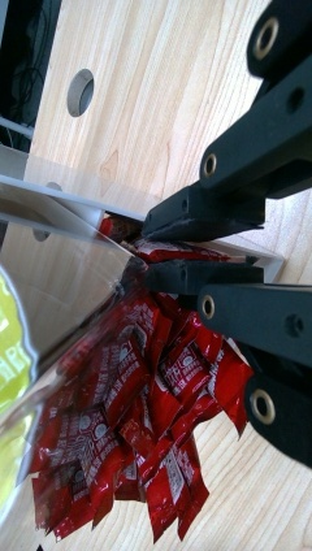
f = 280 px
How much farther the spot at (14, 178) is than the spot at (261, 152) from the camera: 2.7 cm.
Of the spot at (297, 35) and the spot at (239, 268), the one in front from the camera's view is the spot at (297, 35).
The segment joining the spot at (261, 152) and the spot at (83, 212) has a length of 6.6 cm.
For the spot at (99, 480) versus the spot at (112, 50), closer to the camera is the spot at (99, 480).
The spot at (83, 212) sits 10.1 cm from the camera.
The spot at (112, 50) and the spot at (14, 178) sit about 28.1 cm from each other.
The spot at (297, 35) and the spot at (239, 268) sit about 4.8 cm from each other.
